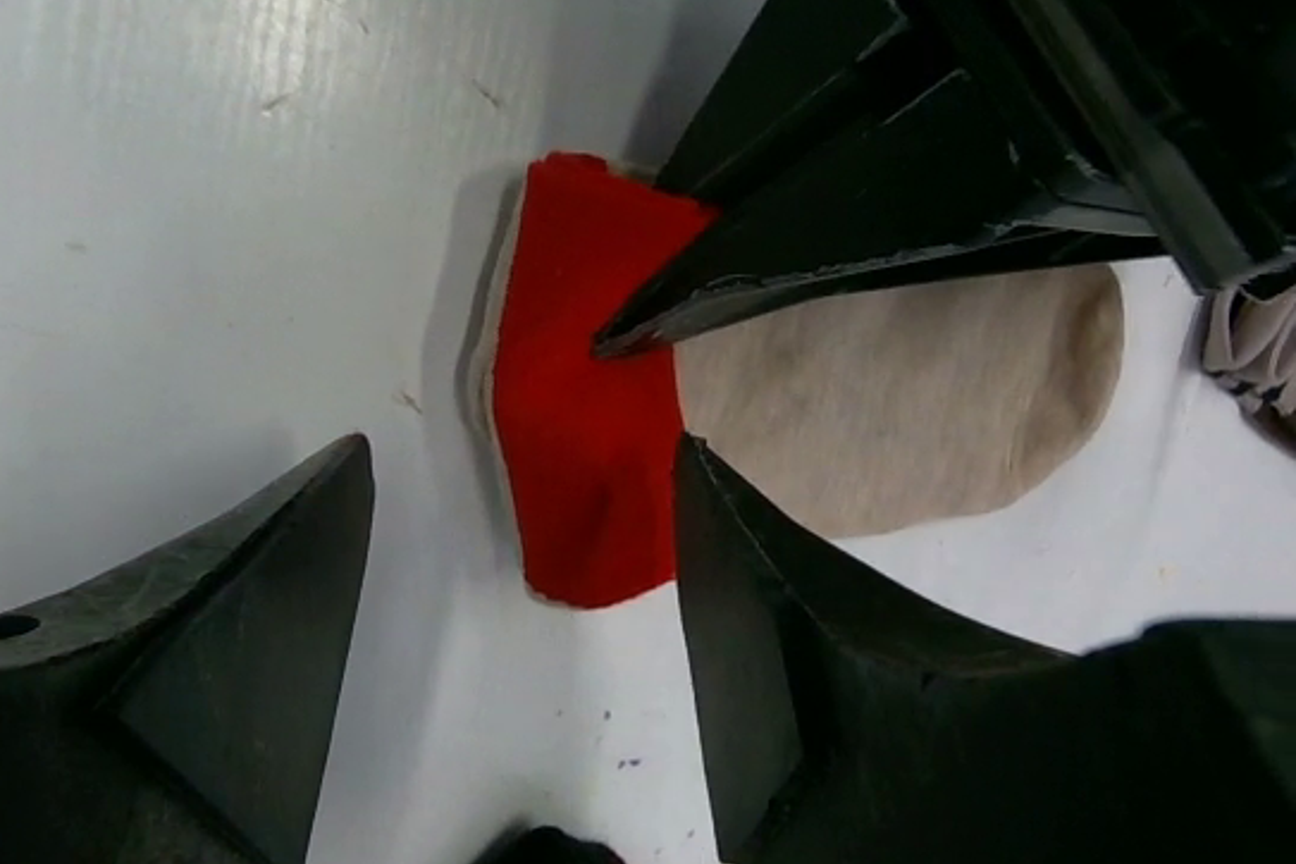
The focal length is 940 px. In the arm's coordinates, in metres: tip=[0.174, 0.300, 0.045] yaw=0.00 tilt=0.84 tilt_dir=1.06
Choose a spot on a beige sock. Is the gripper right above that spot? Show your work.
Beige sock: at (879, 411)
Going straight down, the gripper lands at: (434, 412)
Error right in the image ≈ 0.112 m
Error up in the image ≈ -0.011 m
Image right, in the arm's axes = (cos(yaw), sin(yaw)) = (cos(0.00), sin(0.00)) = (1.000, 0.000)
Image up, in the arm's axes = (-sin(yaw), cos(yaw)) = (0.000, 1.000)
Move = error right × image right + error up × image up = 0.112 × (1.000, 0.000) + (-0.011) × (0.000, 1.000) = (0.112, -0.011) m
Goal = tip + move = (0.174, 0.300) + (0.112, -0.011) = (0.286, 0.289) m
Distance to move = √(0.112² + (-0.011)²) = 0.113 m
Lined up (within 0.02 m)? 0.113 ≥ 0.02, so no
